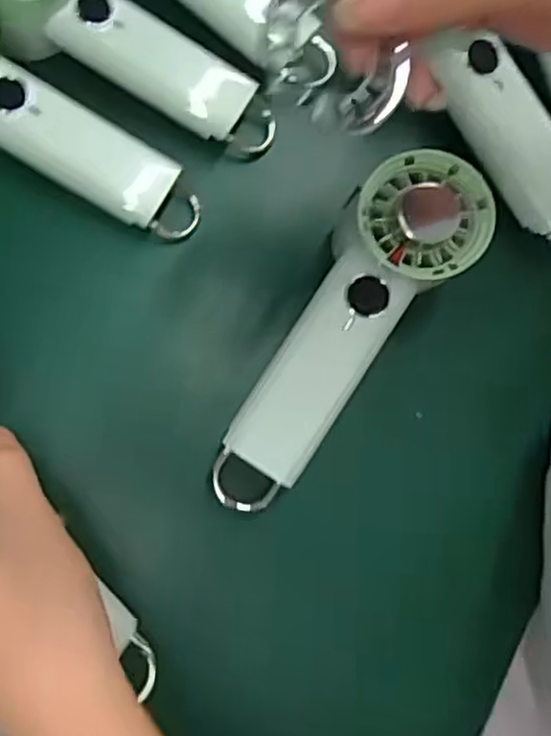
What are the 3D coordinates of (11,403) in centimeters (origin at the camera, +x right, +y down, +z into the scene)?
(-16.6, 2.1, 40.4)

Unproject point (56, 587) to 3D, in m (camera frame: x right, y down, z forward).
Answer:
(-0.083, 0.080, 0.248)

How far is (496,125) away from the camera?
41.1 centimetres

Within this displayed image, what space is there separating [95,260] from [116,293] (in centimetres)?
2.5

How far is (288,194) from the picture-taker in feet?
1.38

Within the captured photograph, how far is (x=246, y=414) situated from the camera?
35.2 cm

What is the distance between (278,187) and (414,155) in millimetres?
89

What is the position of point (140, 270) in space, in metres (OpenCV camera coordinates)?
(-0.088, -0.063, 0.424)

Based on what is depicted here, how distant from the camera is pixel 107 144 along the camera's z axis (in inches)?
14.24

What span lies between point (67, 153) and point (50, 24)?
0.08 meters

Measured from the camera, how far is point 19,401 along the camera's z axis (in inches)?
16.05

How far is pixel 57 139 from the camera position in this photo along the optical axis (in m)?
0.35

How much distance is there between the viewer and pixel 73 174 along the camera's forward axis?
0.36 metres

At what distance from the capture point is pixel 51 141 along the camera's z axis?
351 mm

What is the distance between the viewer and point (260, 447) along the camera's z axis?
0.35 meters

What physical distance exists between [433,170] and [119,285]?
191mm

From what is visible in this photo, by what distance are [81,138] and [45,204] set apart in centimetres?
5.6
